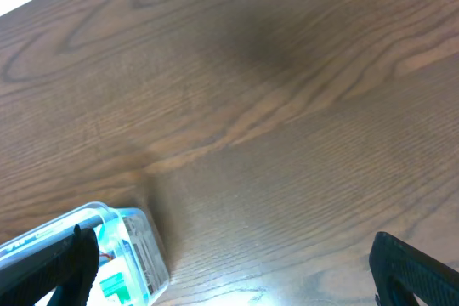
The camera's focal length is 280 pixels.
sideways + vertical offset from gripper axis to the container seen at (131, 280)
Use centimetres. A rough figure will do.
Answer: Left 11 cm / down 18 cm
Please estimate how far the container lies ahead of the gripper tips along its pointing axis. Use centimetres. A rough figure will do.
Answer: Approx. 14 cm
